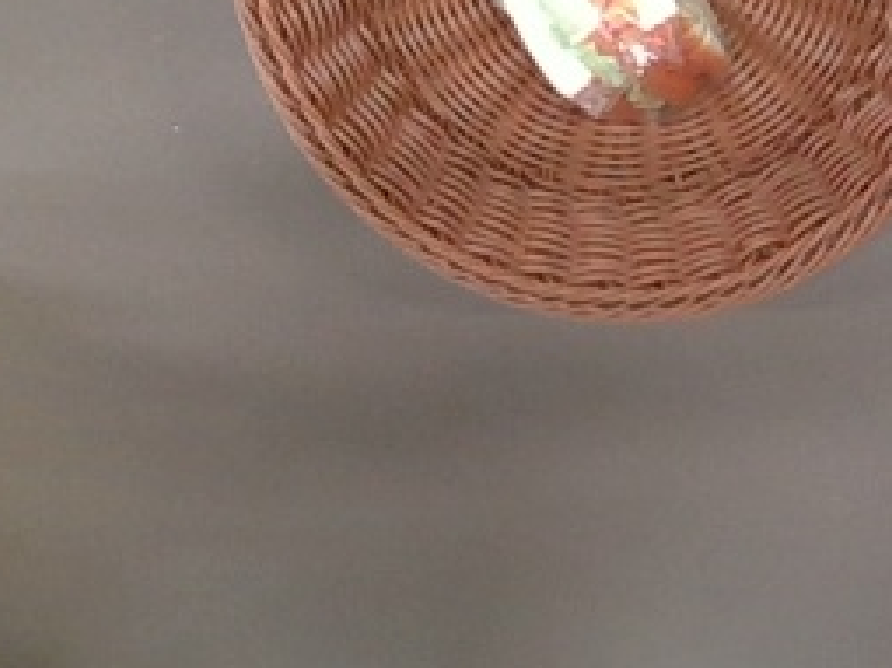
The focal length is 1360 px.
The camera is 57.0 cm above the table.
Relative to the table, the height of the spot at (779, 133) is 1.5 cm.
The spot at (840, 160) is 3.4 cm above the table.
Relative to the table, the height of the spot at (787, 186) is 2.9 cm.
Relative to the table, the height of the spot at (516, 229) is 3.4 cm.
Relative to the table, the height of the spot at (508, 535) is 0.0 cm.
